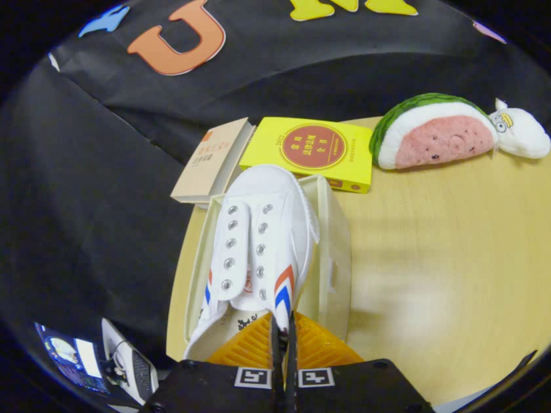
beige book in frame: yes
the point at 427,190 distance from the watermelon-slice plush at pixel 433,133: 127 mm
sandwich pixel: no sandwich in view
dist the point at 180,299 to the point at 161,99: 746 mm
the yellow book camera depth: 410 mm
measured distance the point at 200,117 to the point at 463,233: 820 mm
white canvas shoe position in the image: 257,248
